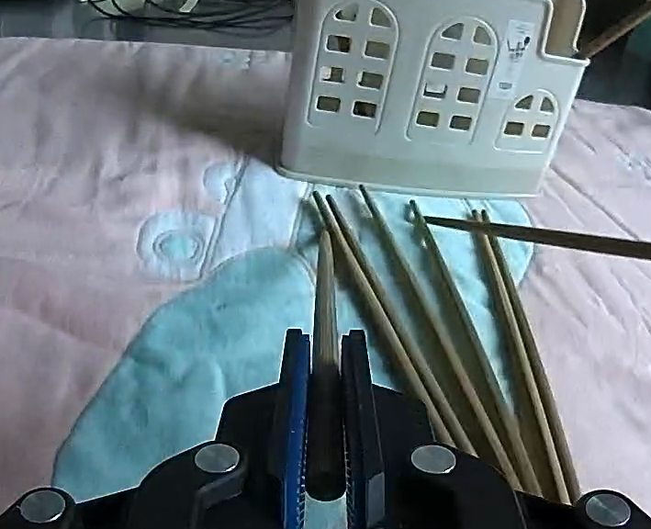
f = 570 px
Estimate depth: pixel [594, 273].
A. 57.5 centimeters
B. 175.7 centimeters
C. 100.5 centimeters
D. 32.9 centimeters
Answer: D
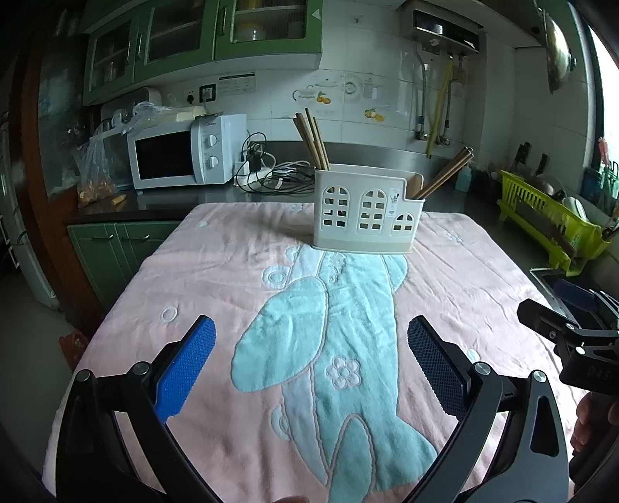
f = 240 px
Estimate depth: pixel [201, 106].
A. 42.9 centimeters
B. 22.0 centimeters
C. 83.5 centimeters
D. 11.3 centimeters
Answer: C
